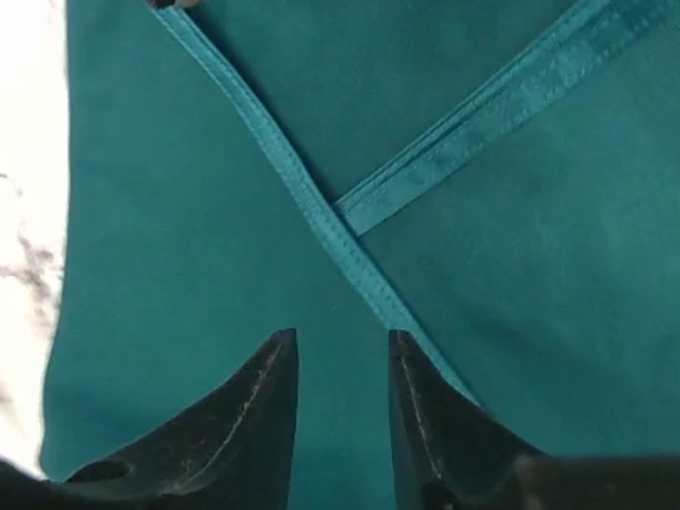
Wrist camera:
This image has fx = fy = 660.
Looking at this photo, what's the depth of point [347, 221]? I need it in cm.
~20 cm.
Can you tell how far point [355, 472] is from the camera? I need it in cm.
~21 cm.
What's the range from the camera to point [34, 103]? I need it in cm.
~26 cm.
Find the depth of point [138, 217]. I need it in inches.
~9 in.
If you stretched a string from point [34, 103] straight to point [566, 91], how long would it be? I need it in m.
~0.20 m.
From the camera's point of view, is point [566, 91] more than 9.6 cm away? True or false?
True.
